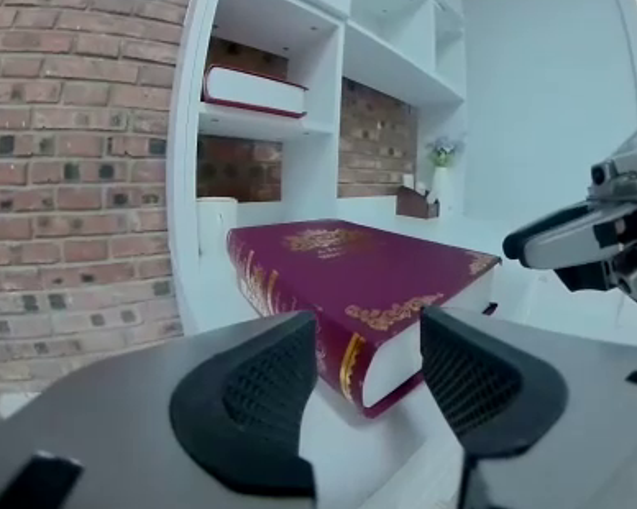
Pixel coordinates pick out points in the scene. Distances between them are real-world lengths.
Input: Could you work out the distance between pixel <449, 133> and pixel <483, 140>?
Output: About 153 millimeters
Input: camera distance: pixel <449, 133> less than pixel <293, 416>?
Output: No
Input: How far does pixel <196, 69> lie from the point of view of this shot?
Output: About 292 millimeters
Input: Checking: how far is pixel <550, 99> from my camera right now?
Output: About 578 millimeters
